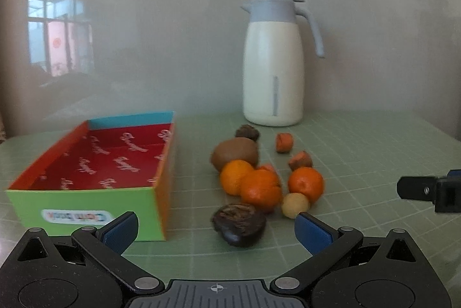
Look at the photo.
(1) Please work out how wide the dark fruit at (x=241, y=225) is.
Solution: 38 millimetres
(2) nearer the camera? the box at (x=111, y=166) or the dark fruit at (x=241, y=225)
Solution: the dark fruit
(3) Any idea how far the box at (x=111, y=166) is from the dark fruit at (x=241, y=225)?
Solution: 236 millimetres
